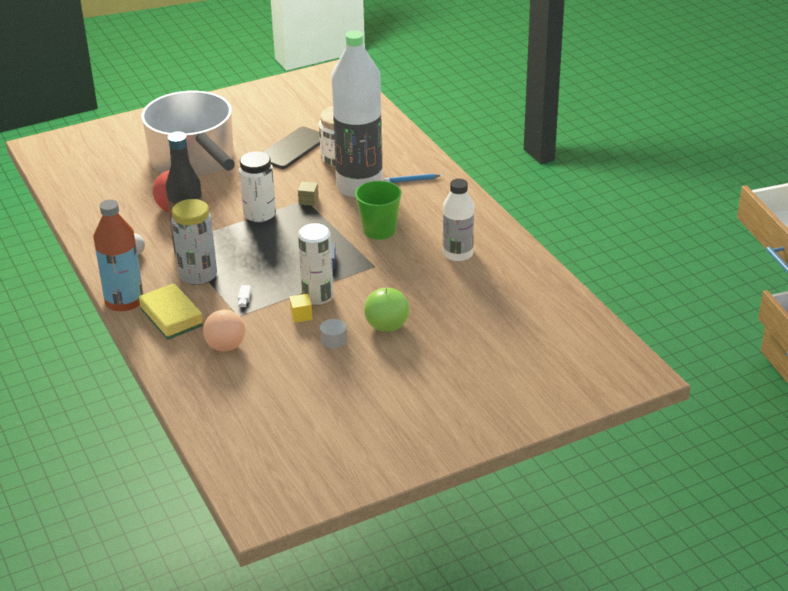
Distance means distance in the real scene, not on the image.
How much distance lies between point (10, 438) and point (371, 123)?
1.275 meters

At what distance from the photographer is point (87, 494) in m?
3.114

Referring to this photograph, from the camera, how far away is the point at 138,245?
2.474 meters

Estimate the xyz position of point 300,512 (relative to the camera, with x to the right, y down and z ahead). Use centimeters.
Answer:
(-13.1, 30.5, 198.6)

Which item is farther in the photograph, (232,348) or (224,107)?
(224,107)

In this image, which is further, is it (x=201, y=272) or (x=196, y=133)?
(x=196, y=133)

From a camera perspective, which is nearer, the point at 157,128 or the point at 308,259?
the point at 308,259

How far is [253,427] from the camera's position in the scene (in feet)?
6.989

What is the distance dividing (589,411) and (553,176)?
2.063 metres

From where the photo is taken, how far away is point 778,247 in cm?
301.8

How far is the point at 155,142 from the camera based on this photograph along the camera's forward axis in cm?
268.0

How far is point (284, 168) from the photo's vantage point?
2.721 m

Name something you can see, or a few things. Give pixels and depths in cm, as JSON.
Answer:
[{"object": "cube", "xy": [308, 193], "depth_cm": 260.2}, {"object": "can", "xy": [315, 263], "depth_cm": 231.5}]

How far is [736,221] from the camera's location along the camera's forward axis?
3933 millimetres

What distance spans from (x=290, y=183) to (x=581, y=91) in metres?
2.076

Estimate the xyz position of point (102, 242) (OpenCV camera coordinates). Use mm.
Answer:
(-471, -86, 2289)

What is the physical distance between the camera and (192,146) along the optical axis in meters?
2.663

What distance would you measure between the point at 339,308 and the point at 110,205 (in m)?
0.411
